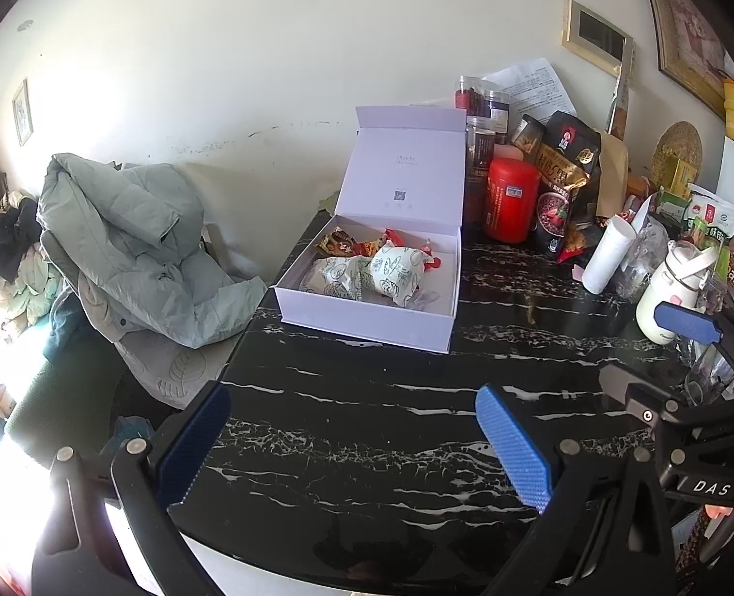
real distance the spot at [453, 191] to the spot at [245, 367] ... 437 millimetres
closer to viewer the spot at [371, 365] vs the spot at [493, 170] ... the spot at [371, 365]
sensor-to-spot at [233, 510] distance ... 208 millimetres
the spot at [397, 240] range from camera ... 494 millimetres
